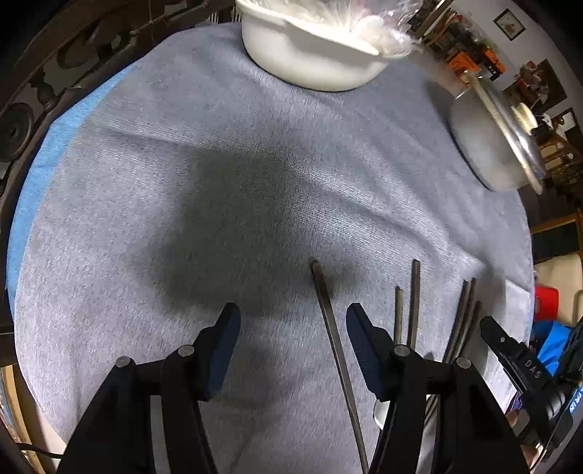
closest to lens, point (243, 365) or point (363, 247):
Point (243, 365)
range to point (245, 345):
5.2 inches
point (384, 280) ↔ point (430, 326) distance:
2.9 inches
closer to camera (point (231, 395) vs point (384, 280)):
Point (231, 395)
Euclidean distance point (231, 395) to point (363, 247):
5.6 inches
